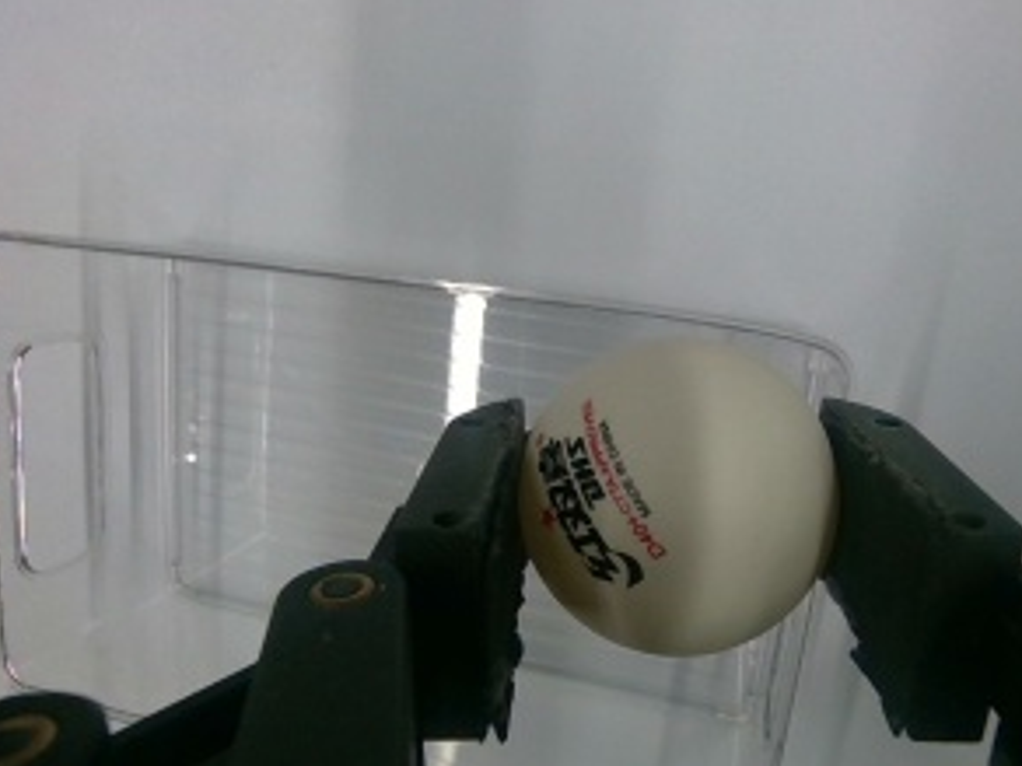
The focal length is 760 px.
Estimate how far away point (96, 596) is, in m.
0.355
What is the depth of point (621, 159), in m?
0.265
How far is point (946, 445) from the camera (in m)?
0.265
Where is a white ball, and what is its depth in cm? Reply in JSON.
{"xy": [680, 487], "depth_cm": 7.5}
